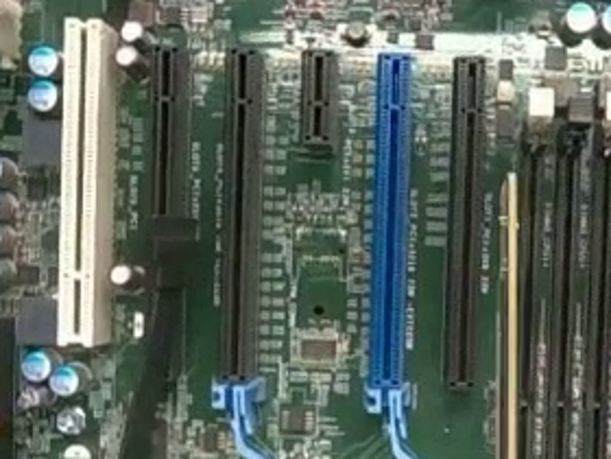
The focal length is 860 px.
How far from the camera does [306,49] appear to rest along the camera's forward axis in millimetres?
245

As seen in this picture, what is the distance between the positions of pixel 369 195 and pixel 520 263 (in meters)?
0.046

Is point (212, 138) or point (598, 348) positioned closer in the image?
point (598, 348)

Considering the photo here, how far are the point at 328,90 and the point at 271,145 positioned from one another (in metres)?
0.024

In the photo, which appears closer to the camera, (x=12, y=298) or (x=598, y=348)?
(x=598, y=348)

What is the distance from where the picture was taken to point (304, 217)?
24.4cm

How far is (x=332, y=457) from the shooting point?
0.788ft

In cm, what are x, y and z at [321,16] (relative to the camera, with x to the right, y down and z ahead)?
(0.5, -5.9, 24.5)

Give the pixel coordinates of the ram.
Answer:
[511, 414]

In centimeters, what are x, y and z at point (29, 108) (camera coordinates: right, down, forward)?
(-7.3, -3.2, 25.1)

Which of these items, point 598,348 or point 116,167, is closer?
point 598,348

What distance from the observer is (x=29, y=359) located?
245 mm

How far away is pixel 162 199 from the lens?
0.794 feet

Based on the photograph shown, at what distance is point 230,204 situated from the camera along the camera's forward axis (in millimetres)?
240

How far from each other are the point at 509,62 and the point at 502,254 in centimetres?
5.3

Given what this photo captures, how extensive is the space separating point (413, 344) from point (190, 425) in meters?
0.066

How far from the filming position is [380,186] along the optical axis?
23.1 centimetres

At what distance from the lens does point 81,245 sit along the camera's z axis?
23.9 cm
